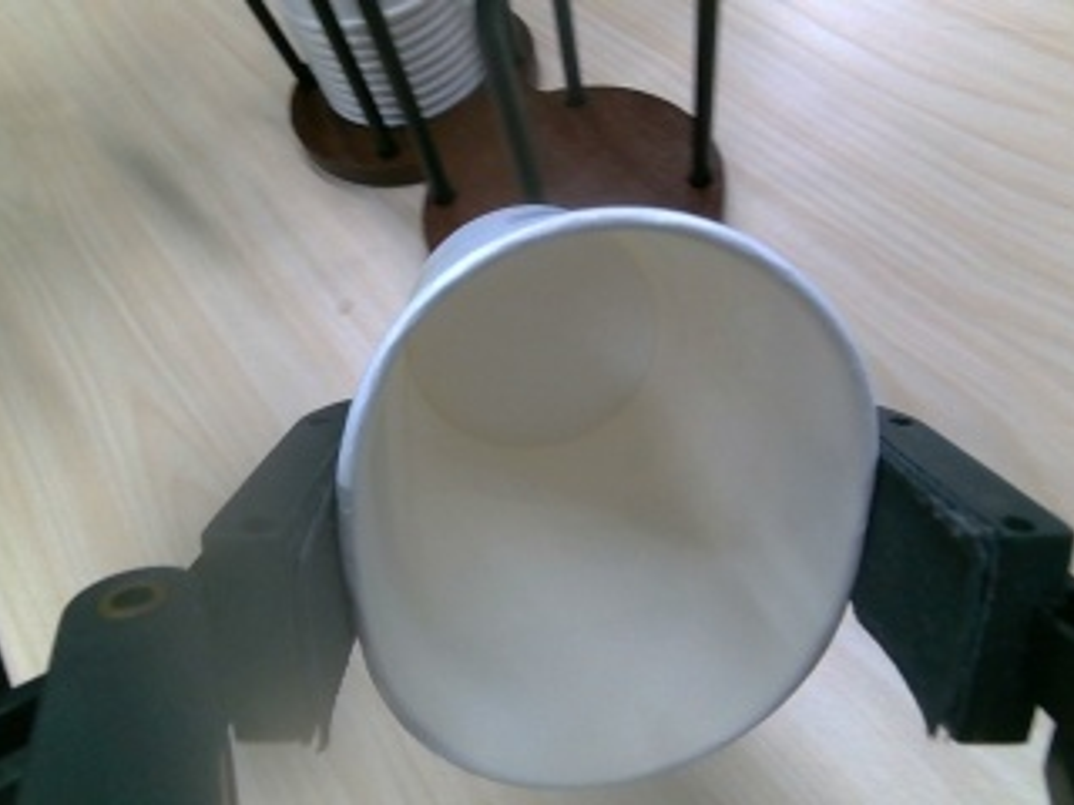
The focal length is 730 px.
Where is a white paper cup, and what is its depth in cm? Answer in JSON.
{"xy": [605, 467], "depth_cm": 14.4}
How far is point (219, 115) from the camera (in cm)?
33.4
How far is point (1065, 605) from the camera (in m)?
0.068
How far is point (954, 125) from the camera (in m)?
0.252
